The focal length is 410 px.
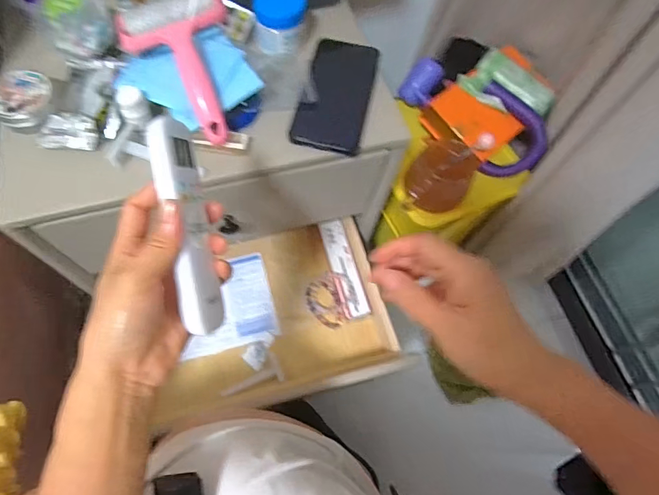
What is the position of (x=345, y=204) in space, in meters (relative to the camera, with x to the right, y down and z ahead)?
(0.021, -0.064, 0.620)

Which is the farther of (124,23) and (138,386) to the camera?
(124,23)

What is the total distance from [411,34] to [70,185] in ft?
2.13

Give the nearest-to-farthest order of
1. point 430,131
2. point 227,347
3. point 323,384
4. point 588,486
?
point 588,486 < point 323,384 < point 227,347 < point 430,131

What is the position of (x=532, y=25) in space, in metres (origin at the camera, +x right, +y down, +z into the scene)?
(0.301, -0.332, 0.645)

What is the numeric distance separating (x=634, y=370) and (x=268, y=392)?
66.2 centimetres

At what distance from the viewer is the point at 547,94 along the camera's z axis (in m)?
0.66

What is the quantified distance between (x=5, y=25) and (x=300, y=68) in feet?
1.16

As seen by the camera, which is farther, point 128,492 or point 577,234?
point 577,234

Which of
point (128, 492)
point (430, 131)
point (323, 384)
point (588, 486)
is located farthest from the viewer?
point (430, 131)

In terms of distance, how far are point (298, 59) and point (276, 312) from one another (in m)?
0.36

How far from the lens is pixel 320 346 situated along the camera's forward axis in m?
0.63

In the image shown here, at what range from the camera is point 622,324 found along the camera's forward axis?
822mm

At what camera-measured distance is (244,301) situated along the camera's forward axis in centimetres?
64.8

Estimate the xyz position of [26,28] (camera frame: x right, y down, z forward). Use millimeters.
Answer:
(-367, -264, 464)

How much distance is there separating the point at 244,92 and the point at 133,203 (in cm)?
21.0

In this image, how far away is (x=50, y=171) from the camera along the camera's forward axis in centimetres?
43.0

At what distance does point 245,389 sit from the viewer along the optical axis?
572mm

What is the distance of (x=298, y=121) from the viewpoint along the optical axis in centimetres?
45.5

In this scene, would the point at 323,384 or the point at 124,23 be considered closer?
the point at 124,23

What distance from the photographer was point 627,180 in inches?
22.64

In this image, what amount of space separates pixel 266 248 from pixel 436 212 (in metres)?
0.28

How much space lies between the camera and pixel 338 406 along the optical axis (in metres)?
1.10
